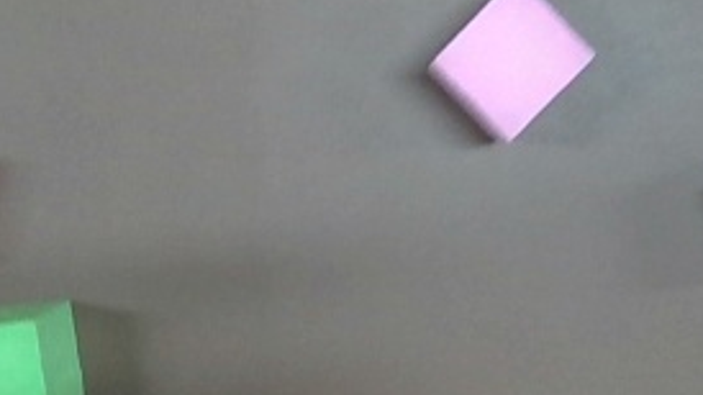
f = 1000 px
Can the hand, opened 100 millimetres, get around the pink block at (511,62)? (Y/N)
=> Y
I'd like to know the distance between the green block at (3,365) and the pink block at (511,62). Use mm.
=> ~310 millimetres
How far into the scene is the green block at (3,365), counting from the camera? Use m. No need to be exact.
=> I'd estimate 0.52 metres.
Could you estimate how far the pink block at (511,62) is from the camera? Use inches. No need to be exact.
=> Looks like 20 inches.
